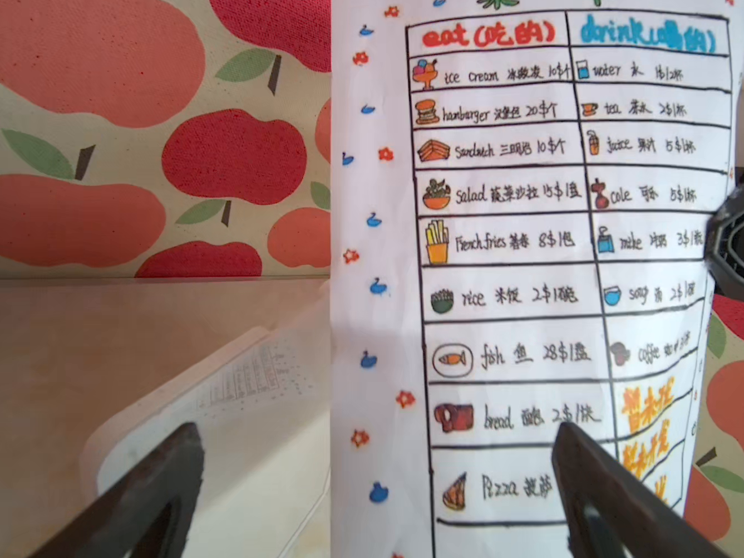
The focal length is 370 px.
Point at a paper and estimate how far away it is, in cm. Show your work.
Position in the image: (540, 32)
Edges: (332, 234), (703, 236)
Apparent size = √((703 − 332)² + (236 − 234)²) = 371 px
Real size ≈ 14.8 cm
Depth = focal length × real size / apparent size = 370 × 14.8 / 371 = 14.8 cm
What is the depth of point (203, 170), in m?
0.469
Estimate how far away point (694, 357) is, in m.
0.157
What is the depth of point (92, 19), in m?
0.328
